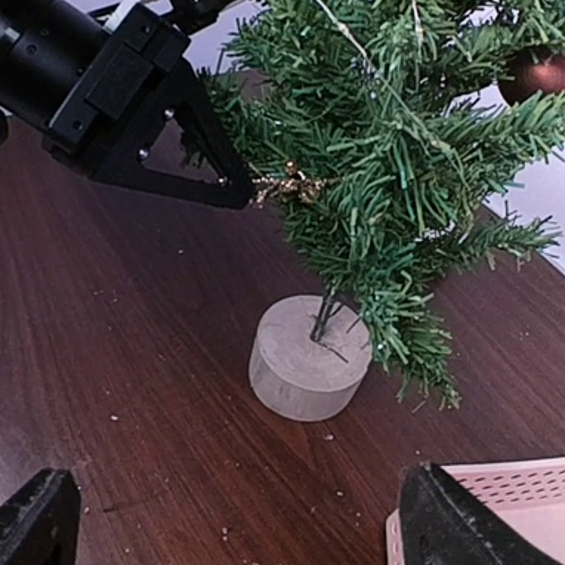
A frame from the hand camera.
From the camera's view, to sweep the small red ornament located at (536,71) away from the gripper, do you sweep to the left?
no
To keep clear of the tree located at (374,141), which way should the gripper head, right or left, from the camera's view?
left
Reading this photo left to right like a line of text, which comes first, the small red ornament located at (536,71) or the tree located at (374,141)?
the tree
